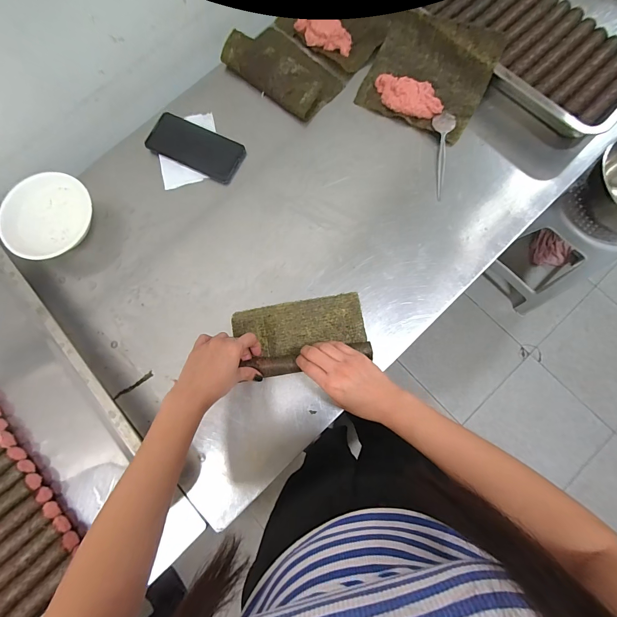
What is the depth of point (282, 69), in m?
0.54
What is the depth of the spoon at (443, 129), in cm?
54.0
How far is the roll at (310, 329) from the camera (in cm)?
47.6
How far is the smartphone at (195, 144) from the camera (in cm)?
55.5
